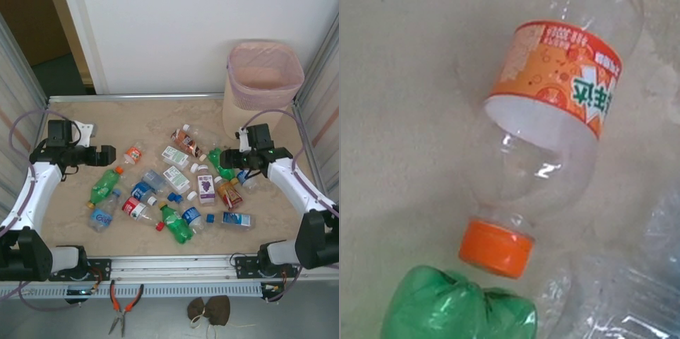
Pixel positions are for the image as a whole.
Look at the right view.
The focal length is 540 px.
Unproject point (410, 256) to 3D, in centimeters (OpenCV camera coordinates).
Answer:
(-4.8, 4.2, 26.7)

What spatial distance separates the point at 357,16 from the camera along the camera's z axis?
28.3 centimetres

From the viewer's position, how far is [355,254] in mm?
261

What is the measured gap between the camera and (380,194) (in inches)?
10.58

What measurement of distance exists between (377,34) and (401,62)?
0.020m

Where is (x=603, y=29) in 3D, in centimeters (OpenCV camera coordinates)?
(4.3, -6.5, 24.8)

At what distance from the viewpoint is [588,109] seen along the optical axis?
24.1 cm

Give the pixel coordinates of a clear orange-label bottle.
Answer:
(544, 109)

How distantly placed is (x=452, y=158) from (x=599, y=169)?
3.20 inches

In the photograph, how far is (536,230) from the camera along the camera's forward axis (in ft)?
0.932

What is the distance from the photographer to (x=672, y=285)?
0.255 m

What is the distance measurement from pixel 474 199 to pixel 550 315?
75mm

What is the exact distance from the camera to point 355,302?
0.843 ft

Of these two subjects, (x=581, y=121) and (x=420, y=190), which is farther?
(x=420, y=190)

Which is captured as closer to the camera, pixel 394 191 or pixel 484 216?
pixel 484 216

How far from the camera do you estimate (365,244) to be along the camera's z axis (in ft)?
0.861

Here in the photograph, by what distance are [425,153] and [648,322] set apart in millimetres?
134

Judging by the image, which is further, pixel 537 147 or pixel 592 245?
pixel 592 245
